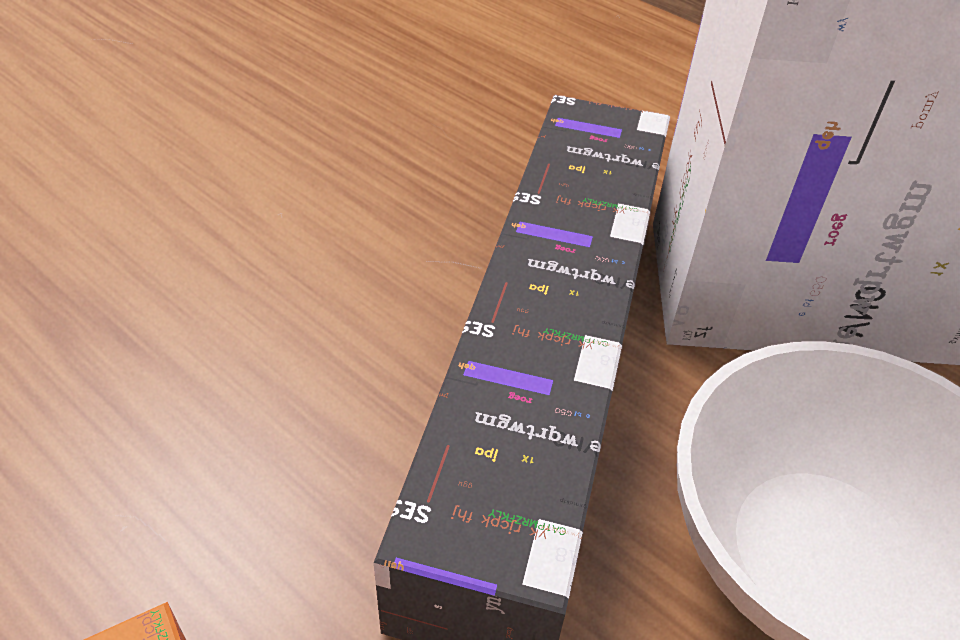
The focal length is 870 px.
true distance the bowl located at column 827, row 492 to the box located at column 526, row 393 = 88 mm
lens-to-bowl located at column 827, row 492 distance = 232 mm
the spot at pixel column 357, row 458 distance from the spot at pixel column 632, row 207 = 109 mm
the box located at column 526, row 393 distance from viewpoint = 211 mm
which farther the spot at pixel column 531, row 175 or the spot at pixel column 601, row 301 = the spot at pixel column 531, row 175
depth to the spot at pixel column 72, row 443 = 239 mm
nearer to lens (the spot at pixel column 831, row 161 / the spot at pixel column 953, row 331) = the spot at pixel column 831, row 161
sensor-to-spot at pixel column 632, row 207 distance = 261 mm
